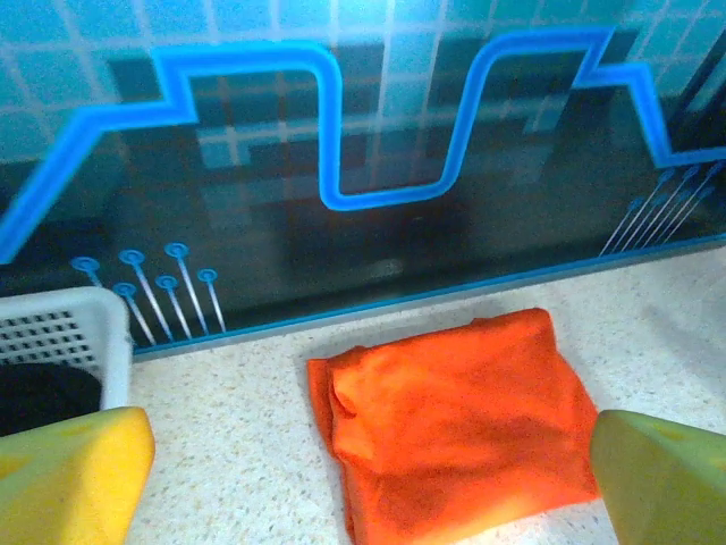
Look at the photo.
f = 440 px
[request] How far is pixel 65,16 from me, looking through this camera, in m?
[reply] 0.237 m
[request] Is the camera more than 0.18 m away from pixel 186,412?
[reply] Yes
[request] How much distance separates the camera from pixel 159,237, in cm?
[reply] 36.8 cm
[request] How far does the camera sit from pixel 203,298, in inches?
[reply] 17.3 in
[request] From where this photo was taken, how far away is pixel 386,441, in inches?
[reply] 15.4 in
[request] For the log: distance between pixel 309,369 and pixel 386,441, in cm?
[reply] 10.0 cm
